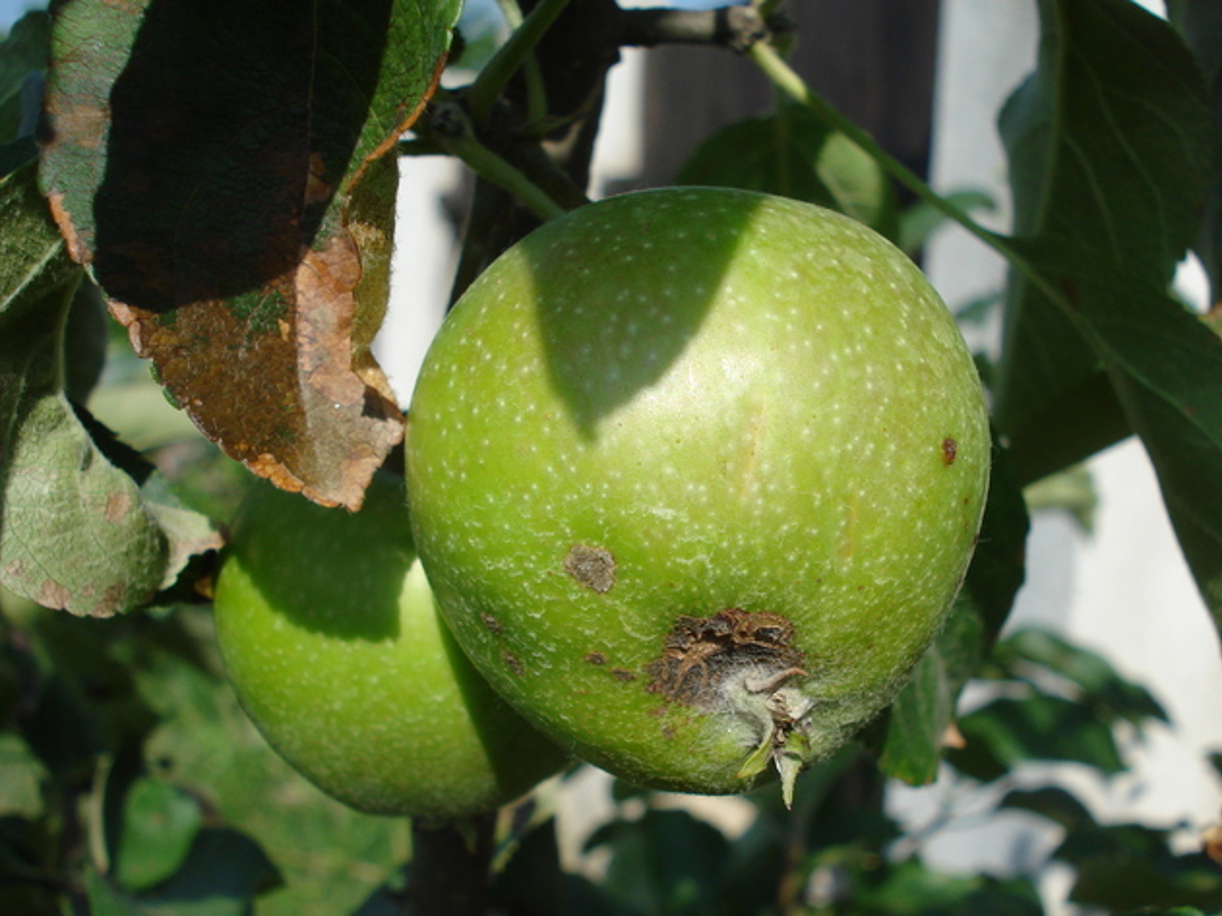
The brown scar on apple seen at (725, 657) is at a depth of 20.1 cm.
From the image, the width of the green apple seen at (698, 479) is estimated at 6.3 cm.
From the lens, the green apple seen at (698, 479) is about 19.0 cm away.
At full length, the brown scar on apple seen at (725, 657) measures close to 1.6 cm.
